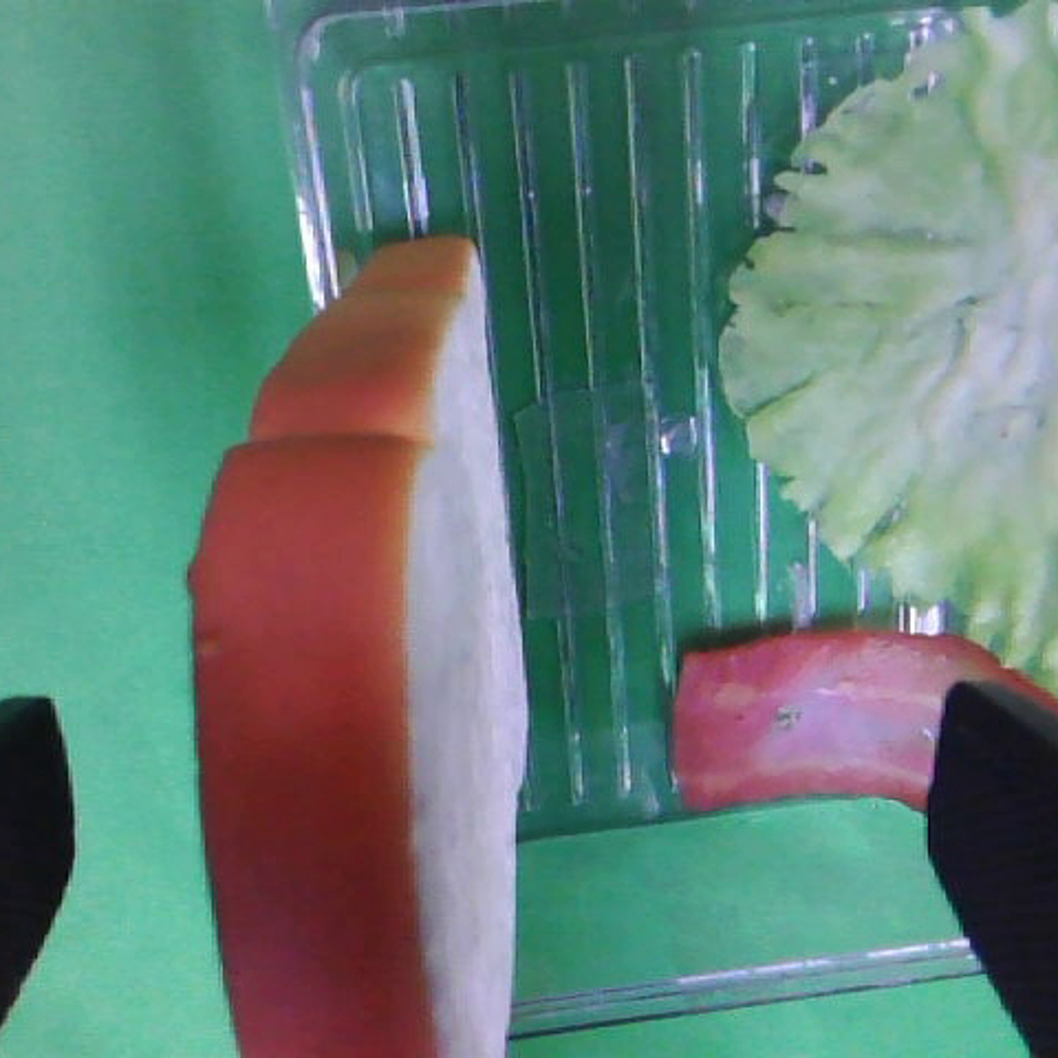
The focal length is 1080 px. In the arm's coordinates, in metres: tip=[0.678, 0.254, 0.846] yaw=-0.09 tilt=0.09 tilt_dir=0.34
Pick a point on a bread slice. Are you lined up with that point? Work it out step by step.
Bread slice: at (360, 671)
Going straight down, the gripper lands at: (493, 727)
Gap right in the picture ≈ -0.015 m
Gap up in the picture ≈ 0.021 m
Picture right, in the arm's axes = (cos(yaw), sin(yaw)) = (cos(-0.09), sin(-0.09)) = (0.996, -0.090)
Picture up, in the arm's axes = (-sin(yaw), cos(yaw)) = (0.090, 0.996)
Move = gap right × picture right + gap up × picture up = -0.015 × (0.996, -0.090) + 0.021 × (0.090, 0.996) = (-0.013, 0.022) m
New position = tip + move = (0.678, 0.254) + (-0.013, 0.022) = (0.665, 0.276) m
Length of the move = √((-0.013)² + 0.022²) = 0.026 m
Lined up (within 0.02 m)? 0.026 ≥ 0.02, so no
